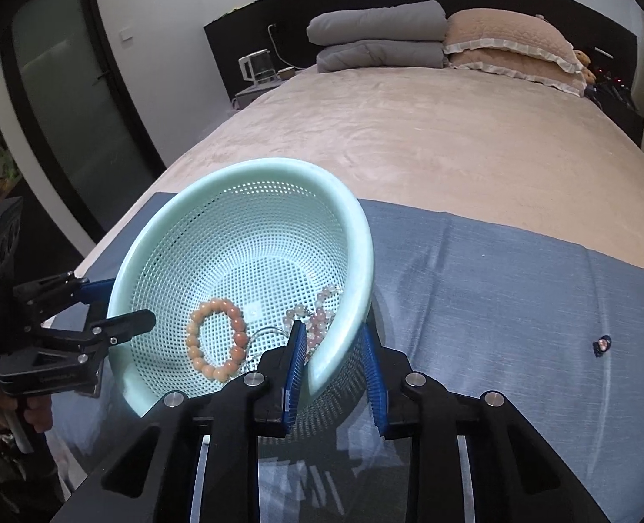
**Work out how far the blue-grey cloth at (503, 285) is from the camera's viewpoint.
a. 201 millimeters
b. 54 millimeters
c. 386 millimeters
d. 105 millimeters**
a.

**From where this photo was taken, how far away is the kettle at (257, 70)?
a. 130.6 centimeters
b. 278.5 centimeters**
a.

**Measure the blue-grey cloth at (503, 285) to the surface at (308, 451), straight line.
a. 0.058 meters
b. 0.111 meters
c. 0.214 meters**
c.

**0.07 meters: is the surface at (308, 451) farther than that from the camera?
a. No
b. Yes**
b.

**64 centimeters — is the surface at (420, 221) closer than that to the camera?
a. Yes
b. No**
a.

